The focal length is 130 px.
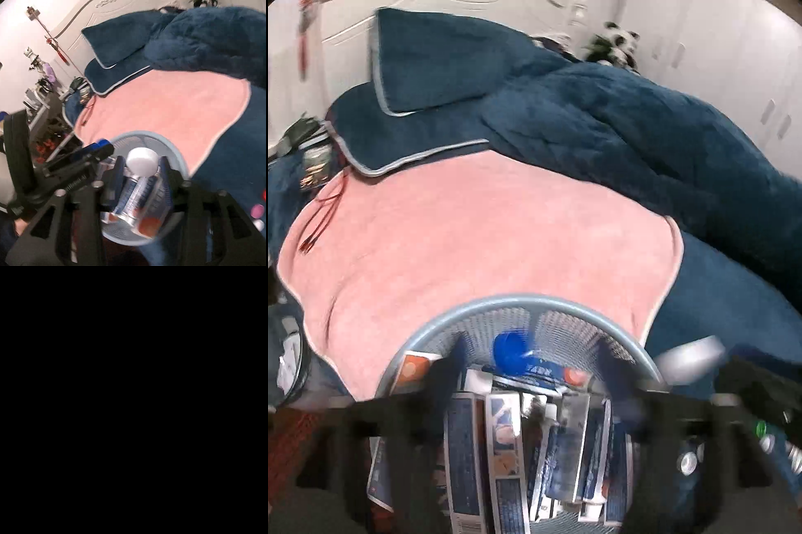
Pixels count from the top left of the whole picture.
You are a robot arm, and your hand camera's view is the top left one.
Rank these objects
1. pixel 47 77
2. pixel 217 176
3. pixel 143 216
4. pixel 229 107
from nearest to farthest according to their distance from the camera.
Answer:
pixel 143 216 < pixel 217 176 < pixel 229 107 < pixel 47 77

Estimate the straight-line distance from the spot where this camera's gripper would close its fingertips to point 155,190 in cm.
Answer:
6.5

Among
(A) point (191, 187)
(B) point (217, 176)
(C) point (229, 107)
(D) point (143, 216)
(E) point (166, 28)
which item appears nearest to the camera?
(A) point (191, 187)

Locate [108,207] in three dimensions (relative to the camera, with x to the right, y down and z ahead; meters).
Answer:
(-0.016, 0.046, 0.067)

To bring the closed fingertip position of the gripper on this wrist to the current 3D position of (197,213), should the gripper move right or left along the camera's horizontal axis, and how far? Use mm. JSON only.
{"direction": "right", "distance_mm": 24}

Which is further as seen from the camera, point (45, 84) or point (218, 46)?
point (45, 84)

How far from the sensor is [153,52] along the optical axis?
0.517 metres

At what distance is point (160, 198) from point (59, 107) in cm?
84.5

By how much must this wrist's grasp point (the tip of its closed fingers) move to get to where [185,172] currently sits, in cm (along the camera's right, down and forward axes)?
(7.6, 3.0, 6.0)

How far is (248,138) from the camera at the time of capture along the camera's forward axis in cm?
20.9

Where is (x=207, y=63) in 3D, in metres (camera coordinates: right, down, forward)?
(0.288, -0.275, 0.376)

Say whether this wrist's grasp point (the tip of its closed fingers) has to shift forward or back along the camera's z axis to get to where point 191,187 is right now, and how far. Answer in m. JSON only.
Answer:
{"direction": "back", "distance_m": 0.057}

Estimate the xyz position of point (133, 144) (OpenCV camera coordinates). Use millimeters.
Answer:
(0, 29, 304)

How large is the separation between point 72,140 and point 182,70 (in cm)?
72.2

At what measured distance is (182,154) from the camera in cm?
27.6

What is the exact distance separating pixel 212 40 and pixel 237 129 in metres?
0.336

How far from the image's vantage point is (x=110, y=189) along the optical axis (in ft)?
0.260

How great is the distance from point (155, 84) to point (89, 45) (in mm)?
487

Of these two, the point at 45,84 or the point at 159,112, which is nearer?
the point at 159,112

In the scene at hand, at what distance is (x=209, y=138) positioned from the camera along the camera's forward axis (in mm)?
261

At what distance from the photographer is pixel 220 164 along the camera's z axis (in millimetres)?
220

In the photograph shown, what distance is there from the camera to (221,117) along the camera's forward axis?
0.896ft

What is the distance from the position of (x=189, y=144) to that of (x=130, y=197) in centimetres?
19.5

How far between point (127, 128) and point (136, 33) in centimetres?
56.0

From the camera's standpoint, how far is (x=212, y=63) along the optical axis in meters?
0.362

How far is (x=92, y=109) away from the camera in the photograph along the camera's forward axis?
1.757 ft

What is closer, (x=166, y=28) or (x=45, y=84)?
(x=166, y=28)
